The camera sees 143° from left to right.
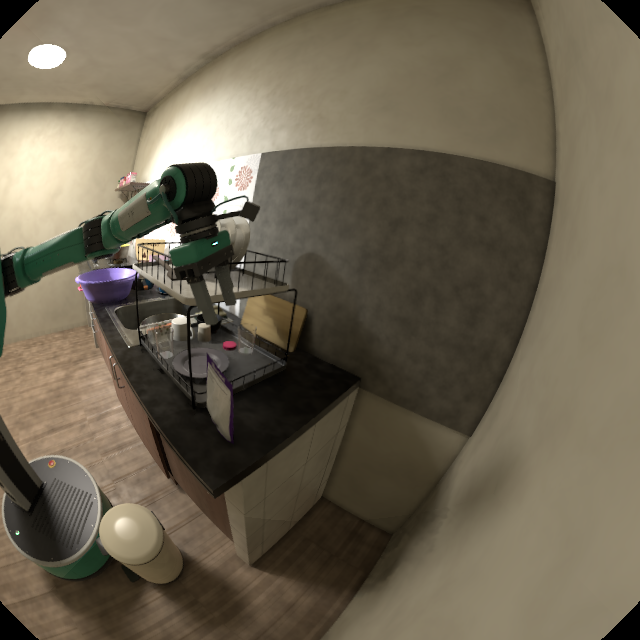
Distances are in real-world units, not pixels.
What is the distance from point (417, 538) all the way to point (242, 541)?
58.4 cm

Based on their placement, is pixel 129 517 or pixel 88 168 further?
pixel 88 168

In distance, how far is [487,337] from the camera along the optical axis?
0.636m

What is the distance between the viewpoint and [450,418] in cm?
73.5

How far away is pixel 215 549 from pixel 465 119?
1898 millimetres

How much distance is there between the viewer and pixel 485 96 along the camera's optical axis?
1.513 feet

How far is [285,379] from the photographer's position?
2.665ft

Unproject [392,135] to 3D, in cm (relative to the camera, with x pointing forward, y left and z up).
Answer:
(67.2, -23.9, 60.9)

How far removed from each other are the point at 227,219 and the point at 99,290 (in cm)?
89.4

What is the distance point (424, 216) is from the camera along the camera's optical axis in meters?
0.677

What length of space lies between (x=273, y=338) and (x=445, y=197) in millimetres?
814

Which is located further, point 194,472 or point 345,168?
point 345,168

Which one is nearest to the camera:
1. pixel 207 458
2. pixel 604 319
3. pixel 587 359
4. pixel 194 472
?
pixel 604 319

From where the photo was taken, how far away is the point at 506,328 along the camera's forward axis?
1.966 feet

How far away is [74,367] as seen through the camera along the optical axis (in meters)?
1.523

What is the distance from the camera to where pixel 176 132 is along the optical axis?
141.8 centimetres

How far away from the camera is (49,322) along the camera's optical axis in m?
1.756

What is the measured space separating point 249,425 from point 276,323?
0.513 metres

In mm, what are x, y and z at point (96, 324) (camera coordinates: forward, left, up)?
(1637, 1943, -39)

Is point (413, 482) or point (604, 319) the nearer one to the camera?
point (604, 319)

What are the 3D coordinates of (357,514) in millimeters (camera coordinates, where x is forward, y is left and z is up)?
(1070, -197, -1022)

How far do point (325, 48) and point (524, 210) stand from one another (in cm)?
107.4

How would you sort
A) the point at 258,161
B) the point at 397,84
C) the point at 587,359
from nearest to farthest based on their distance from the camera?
the point at 587,359, the point at 397,84, the point at 258,161
